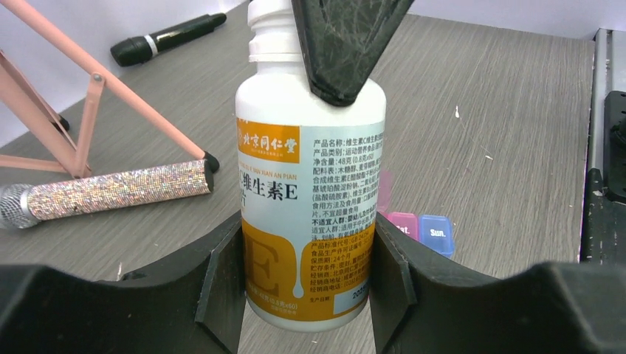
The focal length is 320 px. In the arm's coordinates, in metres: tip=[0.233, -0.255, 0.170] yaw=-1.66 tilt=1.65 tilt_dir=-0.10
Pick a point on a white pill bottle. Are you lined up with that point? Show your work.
White pill bottle: at (309, 143)
Where the gripper would land if lowered vertically: (306, 216)
Gap right in the image ≈ 0.009 m
Gap up in the image ≈ -0.021 m (measured parallel to the ground, though from here the point appears above the landing spot)
Image right, in the arm's axes = (cos(yaw), sin(yaw)) = (cos(-1.66), sin(-1.66)) = (-0.089, -0.996)
Image up, in the arm's axes = (-sin(yaw), cos(yaw)) = (0.996, -0.089)
Move = gap right × image right + gap up × image up = 0.009 × (-0.089, -0.996) + (-0.021) × (0.996, -0.089) = (-0.022, -0.007) m
New position = tip + move = (0.233, -0.255) + (-0.022, -0.007) = (0.211, -0.262) m
Length of the move = √((-0.022)² + (-0.007)²) = 0.023 m
Lined up (within 0.02 m)? 0.023 ≥ 0.02, so no
